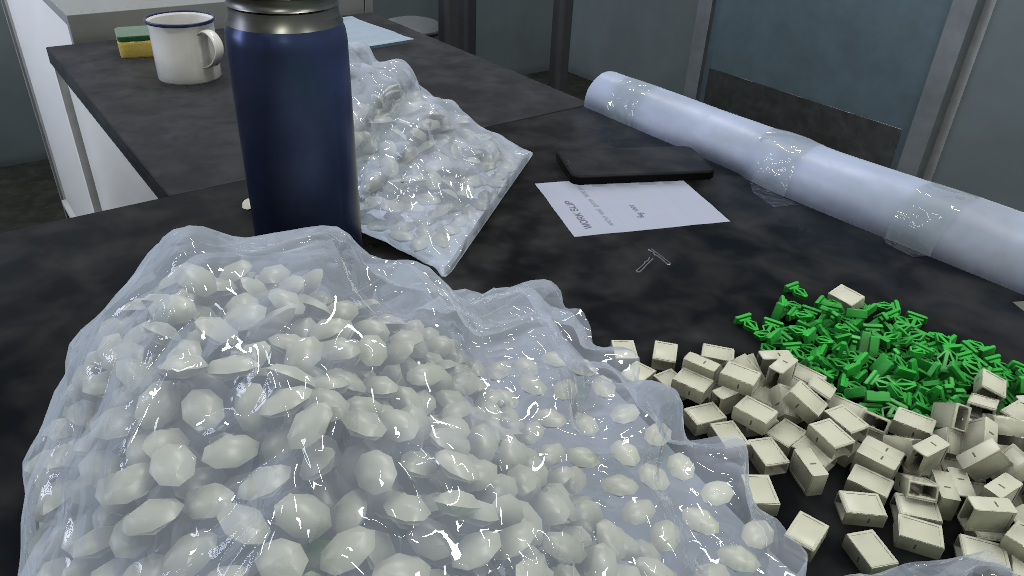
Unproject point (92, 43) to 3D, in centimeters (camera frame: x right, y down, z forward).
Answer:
(-64.8, -37.8, 116.1)

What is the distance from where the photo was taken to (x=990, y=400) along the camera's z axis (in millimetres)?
483

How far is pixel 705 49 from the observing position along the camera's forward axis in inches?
121.12

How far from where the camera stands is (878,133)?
2609 mm

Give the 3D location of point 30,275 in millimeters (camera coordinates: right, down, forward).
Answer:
(-378, -10, 590)

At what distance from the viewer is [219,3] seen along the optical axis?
1.265 metres

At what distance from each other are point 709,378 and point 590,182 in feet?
1.122

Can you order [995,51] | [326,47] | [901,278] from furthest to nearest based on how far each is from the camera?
[995,51], [901,278], [326,47]

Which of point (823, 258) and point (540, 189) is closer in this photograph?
point (823, 258)

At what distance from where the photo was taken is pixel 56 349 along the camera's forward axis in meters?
0.512

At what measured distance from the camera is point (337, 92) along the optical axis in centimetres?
51.3

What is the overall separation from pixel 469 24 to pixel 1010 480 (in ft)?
8.276

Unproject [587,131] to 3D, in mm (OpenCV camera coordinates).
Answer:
(92, -192, 920)

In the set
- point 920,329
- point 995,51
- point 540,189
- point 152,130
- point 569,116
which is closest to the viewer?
point 920,329

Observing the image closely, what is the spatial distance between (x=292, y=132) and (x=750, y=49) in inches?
108.97

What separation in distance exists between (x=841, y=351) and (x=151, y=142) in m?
0.730

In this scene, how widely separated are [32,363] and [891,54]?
2.680m

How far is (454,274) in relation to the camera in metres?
0.618

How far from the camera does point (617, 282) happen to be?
61.8 centimetres

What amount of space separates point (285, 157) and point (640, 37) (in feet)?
10.347

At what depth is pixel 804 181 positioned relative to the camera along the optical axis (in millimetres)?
760

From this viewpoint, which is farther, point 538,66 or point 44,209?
point 538,66

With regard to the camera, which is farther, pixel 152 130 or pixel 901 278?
pixel 152 130
